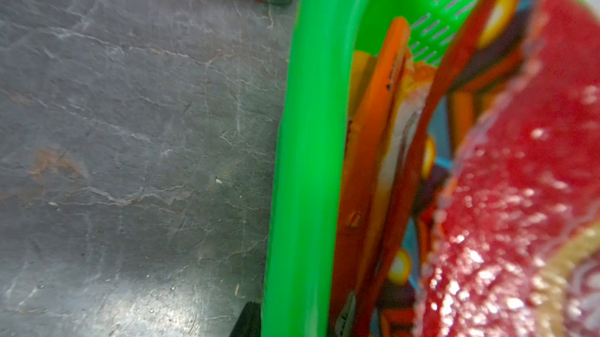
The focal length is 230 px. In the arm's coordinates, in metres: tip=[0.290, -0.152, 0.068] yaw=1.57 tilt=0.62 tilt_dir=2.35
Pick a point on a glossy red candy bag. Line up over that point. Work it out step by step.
Glossy red candy bag: pixel (513, 219)
Spot straight below the gripper: (239, 267)
Error right in the image ≈ 0.031 m
Error up in the image ≈ 0.045 m
Image right, in the arm's axes = (cos(yaw), sin(yaw)) = (cos(1.57), sin(1.57)) = (0.001, 1.000)
Image up, in the arm's axes = (-sin(yaw), cos(yaw)) = (-1.000, 0.001)
Move = error right × image right + error up × image up = 0.031 × (0.001, 1.000) + 0.045 × (-1.000, 0.001) = (-0.045, 0.031) m
Target = tip + move = (0.290, -0.152) + (-0.045, 0.031) = (0.245, -0.121) m
Length of the move = √((-0.045)² + 0.031²) = 0.055 m
Lined up before moving (within 0.02 m)? 0.055 ≥ 0.02, so no
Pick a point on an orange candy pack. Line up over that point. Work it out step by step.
Orange candy pack: pixel (376, 132)
Spot straight below the gripper: (239, 267)
Error right in the image ≈ 0.046 m
Error up in the image ≈ 0.074 m
Image right, in the arm's axes = (cos(yaw), sin(yaw)) = (cos(1.57), sin(1.57)) = (0.001, 1.000)
Image up, in the arm's axes = (-sin(yaw), cos(yaw)) = (-1.000, 0.001)
Move = error right × image right + error up × image up = 0.046 × (0.001, 1.000) + 0.074 × (-1.000, 0.001) = (-0.074, 0.046) m
Target = tip + move = (0.290, -0.152) + (-0.074, 0.046) = (0.216, -0.106) m
Length of the move = √((-0.074)² + 0.046²) = 0.087 m
Lined up before moving (within 0.02 m)? 0.087 ≥ 0.02, so no
